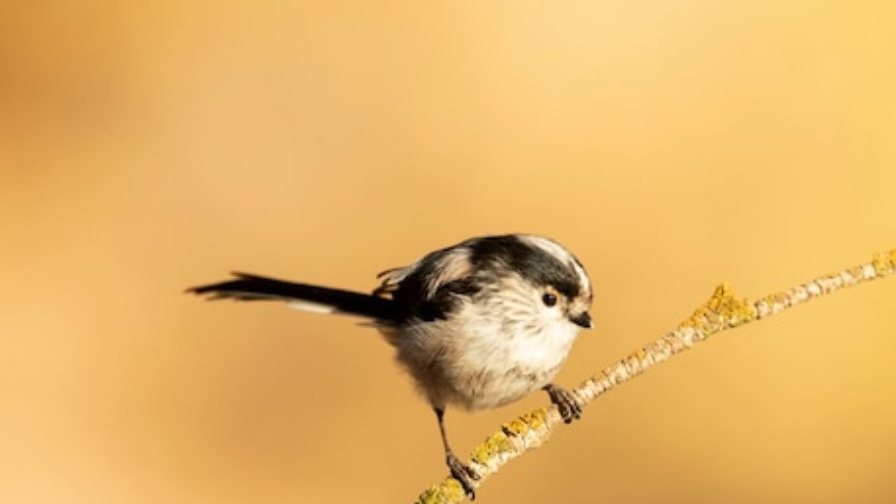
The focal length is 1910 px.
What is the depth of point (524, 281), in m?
0.54
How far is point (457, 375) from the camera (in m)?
0.55
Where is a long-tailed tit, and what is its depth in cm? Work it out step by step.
Pixel: (463, 322)
Edges: (189, 291), (589, 326)
Apparent span = sqrt((589 - 189)^2 + (326 - 291)^2) = 402 px
Actual span ≈ 11.5 cm
Depth = focal length * actual span / apparent span = 1910 * 11.5 / 402 = 54.6 cm
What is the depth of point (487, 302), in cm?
55.1
